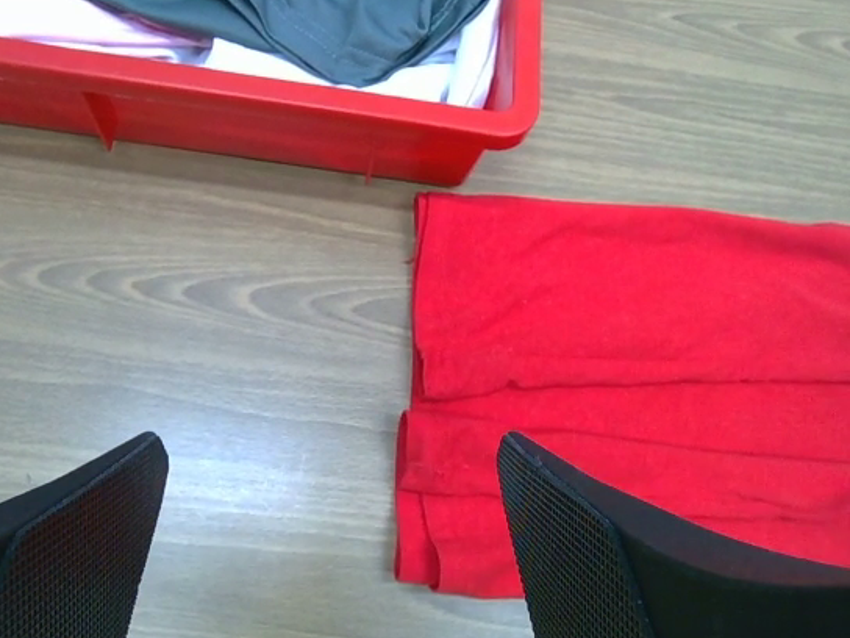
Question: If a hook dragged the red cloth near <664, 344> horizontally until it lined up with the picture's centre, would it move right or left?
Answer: Left

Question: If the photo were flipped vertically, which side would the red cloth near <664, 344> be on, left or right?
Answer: Right

